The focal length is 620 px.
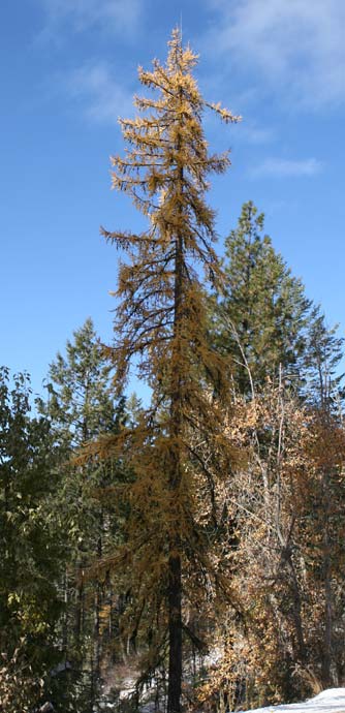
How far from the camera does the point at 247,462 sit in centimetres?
1300

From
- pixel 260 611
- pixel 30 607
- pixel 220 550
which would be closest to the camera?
pixel 30 607

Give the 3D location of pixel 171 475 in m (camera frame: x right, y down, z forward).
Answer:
(-0.01, 2.30, 11.88)

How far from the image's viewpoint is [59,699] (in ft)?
37.1

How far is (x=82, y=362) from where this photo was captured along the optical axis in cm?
2727

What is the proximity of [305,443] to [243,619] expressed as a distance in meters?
6.68

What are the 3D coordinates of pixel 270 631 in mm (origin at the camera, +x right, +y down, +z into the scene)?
(2539, 7159, 16000)

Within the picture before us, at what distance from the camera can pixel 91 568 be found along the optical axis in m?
11.7

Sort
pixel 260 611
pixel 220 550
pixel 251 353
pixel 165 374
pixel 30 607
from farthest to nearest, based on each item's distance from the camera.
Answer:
pixel 251 353, pixel 220 550, pixel 260 611, pixel 165 374, pixel 30 607

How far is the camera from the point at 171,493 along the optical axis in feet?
37.3

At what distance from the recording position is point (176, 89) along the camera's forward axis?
1371 cm

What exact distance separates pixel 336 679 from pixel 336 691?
19.7 feet

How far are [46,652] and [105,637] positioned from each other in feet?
78.8

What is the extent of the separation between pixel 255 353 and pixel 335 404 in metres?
7.86

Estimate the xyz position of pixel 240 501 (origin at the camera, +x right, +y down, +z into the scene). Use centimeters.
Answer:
(197, 422, 1788)

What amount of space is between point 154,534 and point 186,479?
128 centimetres

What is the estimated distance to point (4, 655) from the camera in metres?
10.5

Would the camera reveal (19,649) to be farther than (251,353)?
No

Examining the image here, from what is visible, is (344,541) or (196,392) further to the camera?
(344,541)

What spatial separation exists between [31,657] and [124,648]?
181cm

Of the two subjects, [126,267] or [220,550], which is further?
[220,550]

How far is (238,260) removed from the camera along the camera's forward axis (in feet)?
92.8

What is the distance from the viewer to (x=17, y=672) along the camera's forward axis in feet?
34.2
